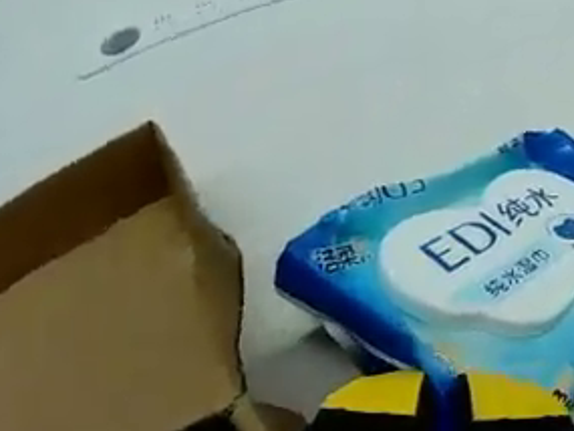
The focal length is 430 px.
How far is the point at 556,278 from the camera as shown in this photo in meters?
0.12

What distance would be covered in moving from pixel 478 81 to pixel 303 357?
0.718 feet

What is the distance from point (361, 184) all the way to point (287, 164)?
0.05m

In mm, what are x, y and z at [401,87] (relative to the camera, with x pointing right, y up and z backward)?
(75, 87, -272)

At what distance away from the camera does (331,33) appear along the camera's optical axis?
12.43 inches

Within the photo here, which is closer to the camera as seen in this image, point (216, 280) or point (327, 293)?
point (216, 280)

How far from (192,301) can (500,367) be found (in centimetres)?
10.0

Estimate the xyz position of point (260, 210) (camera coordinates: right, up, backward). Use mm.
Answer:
(-15, 2, -234)

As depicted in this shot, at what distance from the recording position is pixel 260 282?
21.1cm

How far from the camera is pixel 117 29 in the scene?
367mm

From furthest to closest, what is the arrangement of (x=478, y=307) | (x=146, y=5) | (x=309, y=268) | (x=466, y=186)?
(x=146, y=5) → (x=466, y=186) → (x=309, y=268) → (x=478, y=307)

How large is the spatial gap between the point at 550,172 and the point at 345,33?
0.672ft

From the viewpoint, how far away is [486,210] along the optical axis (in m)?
0.15

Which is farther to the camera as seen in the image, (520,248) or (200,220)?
(520,248)

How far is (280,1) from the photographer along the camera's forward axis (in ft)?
1.16

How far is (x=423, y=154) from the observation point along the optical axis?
0.24m

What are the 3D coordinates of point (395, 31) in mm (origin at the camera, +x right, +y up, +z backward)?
(80, 147, -309)

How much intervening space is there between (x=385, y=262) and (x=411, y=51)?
215 mm

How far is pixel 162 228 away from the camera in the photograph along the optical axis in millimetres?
195

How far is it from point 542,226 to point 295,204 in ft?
0.43

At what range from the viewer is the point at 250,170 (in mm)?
250

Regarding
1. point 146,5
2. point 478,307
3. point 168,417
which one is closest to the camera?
point 168,417

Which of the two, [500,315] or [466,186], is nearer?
[500,315]
